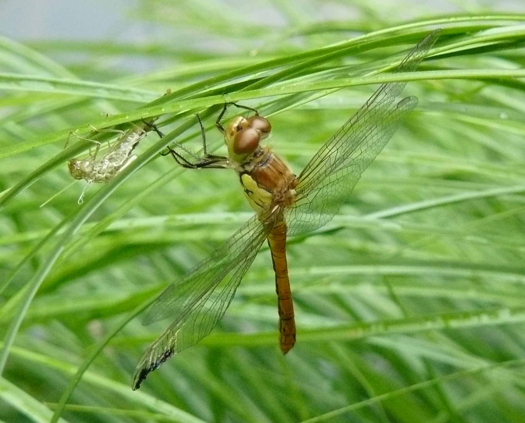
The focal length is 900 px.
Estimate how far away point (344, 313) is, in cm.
14.6
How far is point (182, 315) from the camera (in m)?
0.100
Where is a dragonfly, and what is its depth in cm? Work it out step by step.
Location: (273, 213)
Opposite edges: (131, 387), (433, 32)
Size in pixels = √((433 - 131)² + (387 - 32)²) = 466 px
Real size ≈ 5.6 cm
Distance from the camera = focal length · real size / size in pixels = 900 · 5.6 / 466 = 10.8 cm
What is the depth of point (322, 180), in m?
0.112
